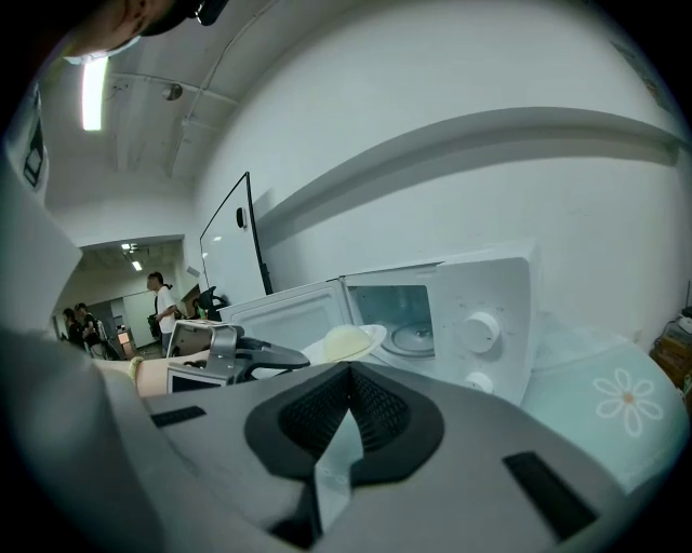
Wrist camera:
dish visible? Yes or no?
Yes
Is a microwave in the frame? Yes or no?
Yes
At what distance from the camera does pixel column 372, row 391 appear? Use millimeters.
It's about 76 millimetres away.
